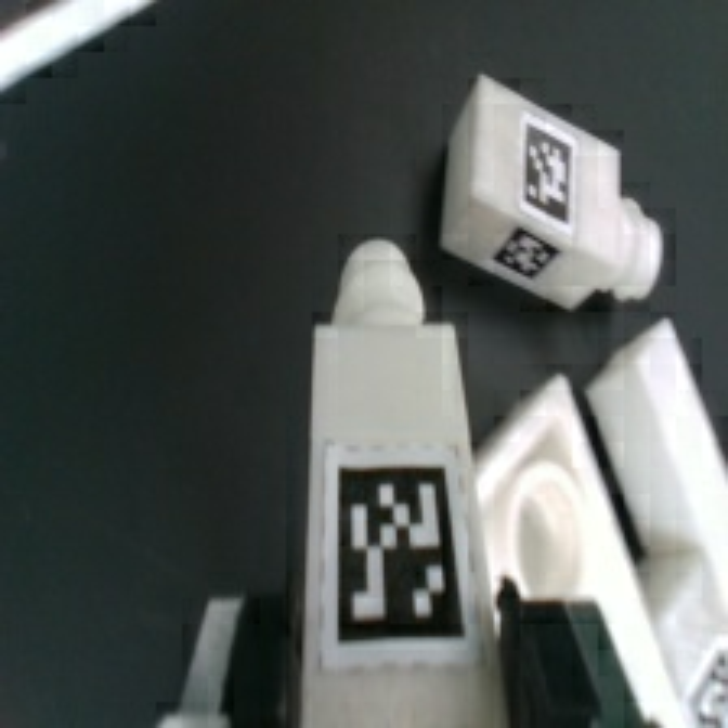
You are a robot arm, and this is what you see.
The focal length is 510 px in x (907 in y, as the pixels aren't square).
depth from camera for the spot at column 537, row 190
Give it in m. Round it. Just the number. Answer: 0.20
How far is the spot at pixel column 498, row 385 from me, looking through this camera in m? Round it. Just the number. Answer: 0.21
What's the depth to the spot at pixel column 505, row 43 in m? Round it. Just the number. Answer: 0.24
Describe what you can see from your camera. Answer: A white block-like part with a rounded tip and a black-and-white square-patterned marker is between the gripper's fingers, with more white parts lying on a dark surface to the right.
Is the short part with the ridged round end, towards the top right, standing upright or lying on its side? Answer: It is lying on its side.
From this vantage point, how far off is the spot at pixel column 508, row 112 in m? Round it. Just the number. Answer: 0.20
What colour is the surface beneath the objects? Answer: The surface is a very dark grey, close to black.
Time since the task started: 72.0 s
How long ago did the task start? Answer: 72.0 seconds ago
